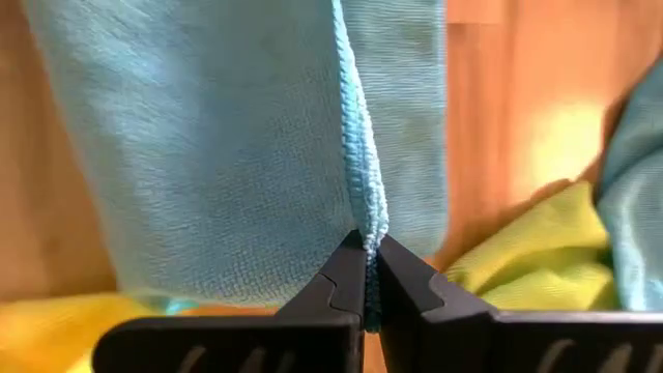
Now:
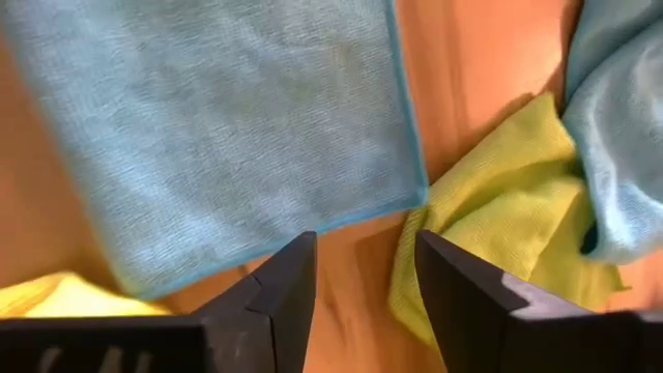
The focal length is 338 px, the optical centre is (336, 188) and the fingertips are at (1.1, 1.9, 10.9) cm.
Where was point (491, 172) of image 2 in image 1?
[524, 248]
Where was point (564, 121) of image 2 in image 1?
[598, 211]
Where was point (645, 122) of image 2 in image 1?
out of view
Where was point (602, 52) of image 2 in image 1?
[640, 152]
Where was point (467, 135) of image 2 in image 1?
[506, 210]
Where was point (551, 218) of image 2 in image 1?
[578, 302]
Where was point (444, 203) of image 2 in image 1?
[479, 271]
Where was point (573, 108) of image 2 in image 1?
[607, 199]
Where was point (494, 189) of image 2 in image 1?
[526, 265]
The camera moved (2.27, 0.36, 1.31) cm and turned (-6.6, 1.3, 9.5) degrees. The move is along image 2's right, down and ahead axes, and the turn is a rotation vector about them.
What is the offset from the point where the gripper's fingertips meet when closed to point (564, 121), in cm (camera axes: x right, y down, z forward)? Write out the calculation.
In image 1: (598, 211)
Lens distortion: small
Without the rotation = (598, 211) rotated by (6.6, -1.3, -9.5) degrees = (585, 130)
Shift in x = 585 - 564 = 21 px
Pixels from centre = 585 - 336 = 249 px
Depth = (focal length * move right - pixels from centre * move ahead) / shift = (338 * 2.27 - 249 * 1.31) / 21 = (767.26 - 326.19) / 21 = 441.07 / 21 = 21.0 cm
Right of the camera = (x - centre x) * depth / focal length = (564 - 336) * 21.0 / 338 = 14.2 cm
Down from the camera = (y - centre y) * depth / focal length = (121 - 188) * 21.0 / 338 = -4.2 cm
Offset = (right, down, depth) - fingertips = (14.2, -4.2, 21.0) - (1.1, 1.9, 10.9) = (13.1, -6.1, 10.1) cm
Would closing now pinch that exact spot? no
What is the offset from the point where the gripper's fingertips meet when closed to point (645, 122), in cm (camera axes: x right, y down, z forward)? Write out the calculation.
In image 1: out of view, so can't triangulate
Estimated depth ~ 21.7 cm
Right of the camera ~ 20.2 cm
Down from the camera ~ -4.3 cm
Offset = (right, down, depth) - fingertips = (20.2, -4.3, 21.7) - (1.1, 1.9, 10.9) = (19.1, -6.2, 10.8) cm
Would closing now pinch that exact spot? no
